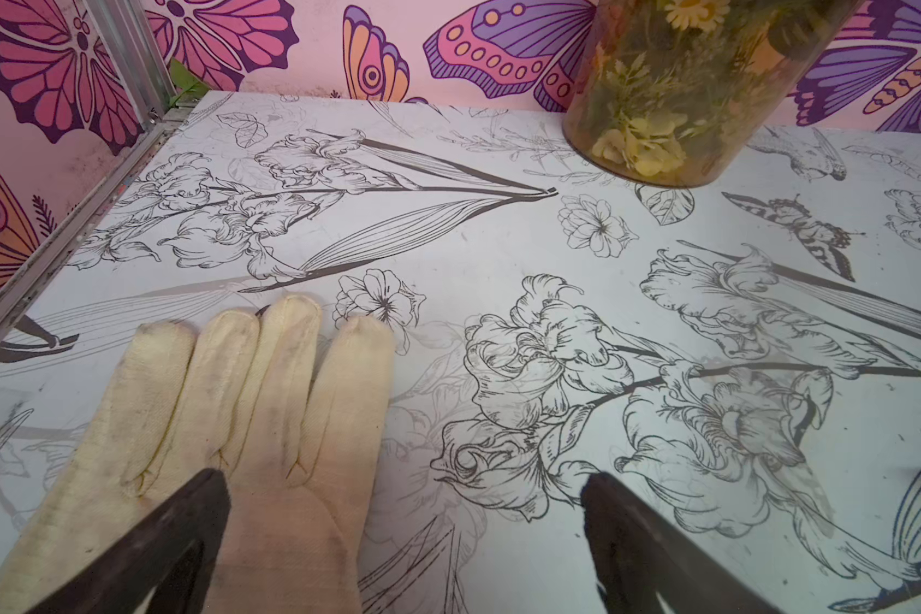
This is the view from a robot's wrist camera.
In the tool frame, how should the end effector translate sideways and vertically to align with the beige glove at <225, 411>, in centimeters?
Move 8.3 cm left and 3.7 cm down.
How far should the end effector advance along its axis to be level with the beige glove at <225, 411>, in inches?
Close to 2.5 in.
